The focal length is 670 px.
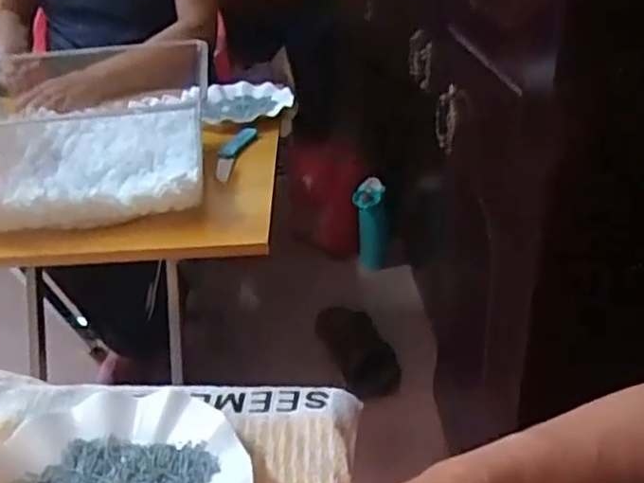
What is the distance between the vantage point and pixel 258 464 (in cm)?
45.3

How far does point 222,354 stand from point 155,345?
453mm

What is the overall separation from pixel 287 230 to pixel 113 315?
482mm

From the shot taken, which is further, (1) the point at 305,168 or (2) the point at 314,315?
(2) the point at 314,315

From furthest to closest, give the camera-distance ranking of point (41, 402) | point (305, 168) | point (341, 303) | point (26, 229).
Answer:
point (341, 303) → point (305, 168) → point (26, 229) → point (41, 402)

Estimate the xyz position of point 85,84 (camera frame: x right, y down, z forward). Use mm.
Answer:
(-397, -263, 1123)

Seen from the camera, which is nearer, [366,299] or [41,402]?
[41,402]

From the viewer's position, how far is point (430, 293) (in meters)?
1.720

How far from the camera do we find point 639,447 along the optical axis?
1.192 feet

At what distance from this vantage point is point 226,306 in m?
1.711

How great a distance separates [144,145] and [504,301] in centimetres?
116.1

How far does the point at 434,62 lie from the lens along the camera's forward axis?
1102 millimetres

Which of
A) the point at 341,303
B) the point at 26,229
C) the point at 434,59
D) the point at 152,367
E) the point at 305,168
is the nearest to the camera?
the point at 26,229

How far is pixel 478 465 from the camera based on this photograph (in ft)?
1.125

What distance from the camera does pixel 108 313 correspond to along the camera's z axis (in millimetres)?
1300

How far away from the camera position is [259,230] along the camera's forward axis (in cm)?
77.7

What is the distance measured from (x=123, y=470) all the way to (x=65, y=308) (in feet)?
2.957

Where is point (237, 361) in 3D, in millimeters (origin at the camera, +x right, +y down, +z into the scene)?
(-228, 323, 1811)

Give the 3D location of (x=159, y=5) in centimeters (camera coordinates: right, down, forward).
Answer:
(-35.3, -51.4, 145.0)

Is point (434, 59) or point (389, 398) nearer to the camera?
point (434, 59)

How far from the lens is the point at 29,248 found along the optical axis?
2.445ft

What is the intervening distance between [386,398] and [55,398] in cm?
142.8

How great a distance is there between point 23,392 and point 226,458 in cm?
19.5
